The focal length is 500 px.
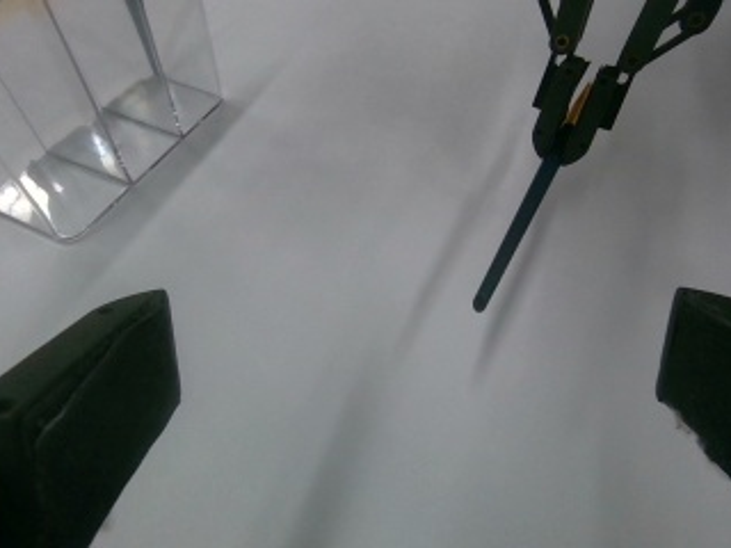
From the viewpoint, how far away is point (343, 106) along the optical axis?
0.297m

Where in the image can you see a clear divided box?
(78, 113)

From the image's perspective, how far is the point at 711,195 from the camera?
0.867 ft

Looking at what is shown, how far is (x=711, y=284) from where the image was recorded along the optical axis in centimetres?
23.0

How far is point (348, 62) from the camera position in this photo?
1.063ft

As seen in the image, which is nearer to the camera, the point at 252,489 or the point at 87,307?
the point at 252,489

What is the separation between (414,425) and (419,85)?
21.6cm

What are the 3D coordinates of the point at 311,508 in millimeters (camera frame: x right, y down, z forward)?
(-18, 80, 169)

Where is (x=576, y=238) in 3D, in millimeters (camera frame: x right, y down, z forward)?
(104, -18, 244)

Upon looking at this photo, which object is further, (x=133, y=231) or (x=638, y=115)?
(x=638, y=115)

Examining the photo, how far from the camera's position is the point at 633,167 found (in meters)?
0.275

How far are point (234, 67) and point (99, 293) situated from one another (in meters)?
0.176

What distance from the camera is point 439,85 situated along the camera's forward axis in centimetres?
31.2

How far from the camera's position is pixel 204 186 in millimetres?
254

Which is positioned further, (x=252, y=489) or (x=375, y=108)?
(x=375, y=108)

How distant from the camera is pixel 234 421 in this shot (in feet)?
0.608

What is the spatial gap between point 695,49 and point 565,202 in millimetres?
201

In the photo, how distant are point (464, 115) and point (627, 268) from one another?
0.129 metres
